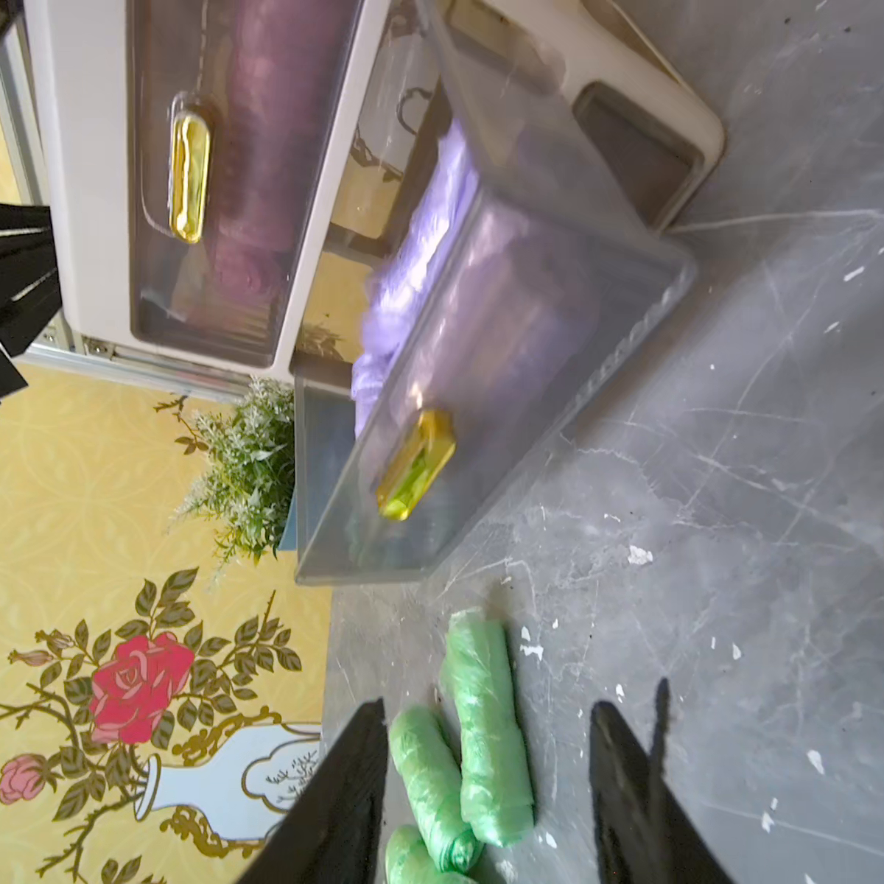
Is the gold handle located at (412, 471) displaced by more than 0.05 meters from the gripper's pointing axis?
no
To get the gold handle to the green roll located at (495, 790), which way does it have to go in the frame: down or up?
down
